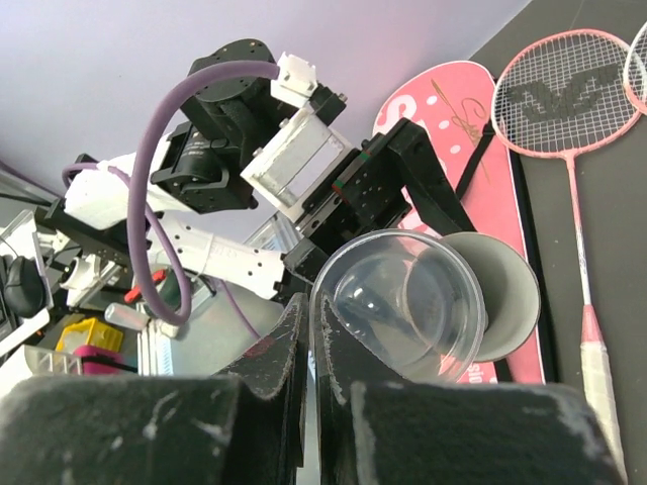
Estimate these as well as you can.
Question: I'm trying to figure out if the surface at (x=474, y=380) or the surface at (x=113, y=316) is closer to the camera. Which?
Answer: the surface at (x=474, y=380)

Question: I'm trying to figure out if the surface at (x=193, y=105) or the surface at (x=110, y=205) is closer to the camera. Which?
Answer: the surface at (x=193, y=105)

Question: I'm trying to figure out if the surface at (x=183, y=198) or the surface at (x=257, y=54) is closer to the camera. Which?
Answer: the surface at (x=257, y=54)

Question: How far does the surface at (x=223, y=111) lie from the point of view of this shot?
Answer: 0.25 meters

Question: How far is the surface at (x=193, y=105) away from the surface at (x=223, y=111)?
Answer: 0.03 meters

